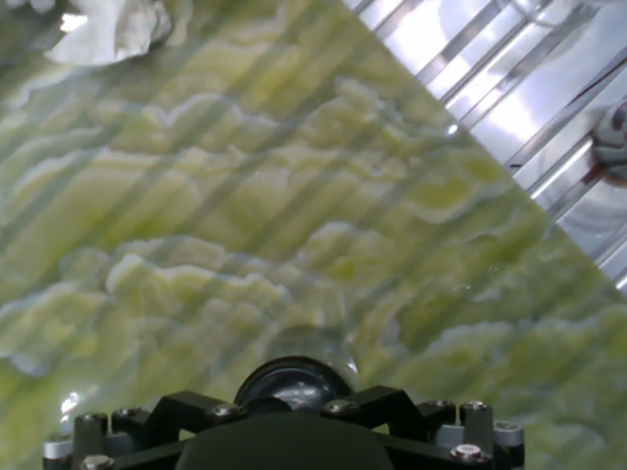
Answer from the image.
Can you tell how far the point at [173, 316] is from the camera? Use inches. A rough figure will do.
Approximately 15 inches.
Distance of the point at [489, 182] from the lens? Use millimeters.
Approximately 380 millimeters.
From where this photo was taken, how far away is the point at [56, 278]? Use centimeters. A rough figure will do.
Approximately 39 centimeters.
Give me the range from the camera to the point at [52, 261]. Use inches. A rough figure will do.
Approximately 15 inches.
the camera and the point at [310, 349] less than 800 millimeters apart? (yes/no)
Yes.
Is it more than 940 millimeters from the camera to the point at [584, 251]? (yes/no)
No.
